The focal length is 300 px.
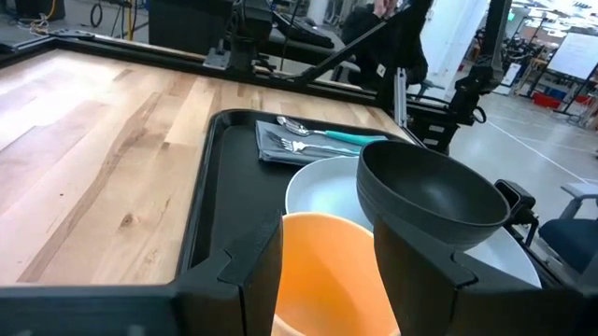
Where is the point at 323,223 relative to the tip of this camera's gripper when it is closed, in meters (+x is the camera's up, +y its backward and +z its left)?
(-0.016, -0.095, -0.005)

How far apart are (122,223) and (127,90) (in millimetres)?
341

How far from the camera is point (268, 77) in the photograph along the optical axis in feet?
2.370

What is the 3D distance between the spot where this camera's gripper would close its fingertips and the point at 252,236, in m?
0.035

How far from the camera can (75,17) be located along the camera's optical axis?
3461mm

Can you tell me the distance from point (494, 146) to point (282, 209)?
3784 millimetres

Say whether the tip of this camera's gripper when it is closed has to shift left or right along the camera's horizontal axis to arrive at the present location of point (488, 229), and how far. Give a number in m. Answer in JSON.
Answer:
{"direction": "right", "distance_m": 0.144}

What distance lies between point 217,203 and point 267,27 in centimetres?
47.0

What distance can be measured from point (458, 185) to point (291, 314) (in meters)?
0.246

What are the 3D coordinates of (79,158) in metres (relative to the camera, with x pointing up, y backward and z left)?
(0.014, -0.339, 0.251)

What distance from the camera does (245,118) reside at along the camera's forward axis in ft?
1.667

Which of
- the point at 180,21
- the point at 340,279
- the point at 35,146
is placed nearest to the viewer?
the point at 340,279

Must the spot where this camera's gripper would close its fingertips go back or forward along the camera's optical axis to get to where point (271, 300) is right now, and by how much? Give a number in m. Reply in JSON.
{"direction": "back", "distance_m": 0.025}

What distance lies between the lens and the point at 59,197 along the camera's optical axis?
284 millimetres

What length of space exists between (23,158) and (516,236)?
22.95 inches

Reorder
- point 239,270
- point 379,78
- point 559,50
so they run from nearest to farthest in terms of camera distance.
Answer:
point 239,270 < point 379,78 < point 559,50

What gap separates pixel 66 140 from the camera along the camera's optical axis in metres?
0.362

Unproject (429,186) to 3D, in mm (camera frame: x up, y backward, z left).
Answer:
(-20, -368, -156)

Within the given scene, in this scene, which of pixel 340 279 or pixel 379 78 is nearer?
pixel 340 279

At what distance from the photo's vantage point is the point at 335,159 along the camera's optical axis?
1.317 ft

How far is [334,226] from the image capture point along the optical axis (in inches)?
7.99

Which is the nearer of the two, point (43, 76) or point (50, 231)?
point (50, 231)

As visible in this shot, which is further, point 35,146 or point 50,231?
point 35,146

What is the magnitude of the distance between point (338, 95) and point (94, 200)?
1.970 ft

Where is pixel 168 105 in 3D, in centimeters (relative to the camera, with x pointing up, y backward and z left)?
(11.0, -51.0, 22.5)

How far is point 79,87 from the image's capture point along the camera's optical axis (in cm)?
49.1

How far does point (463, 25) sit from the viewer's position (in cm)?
345.6
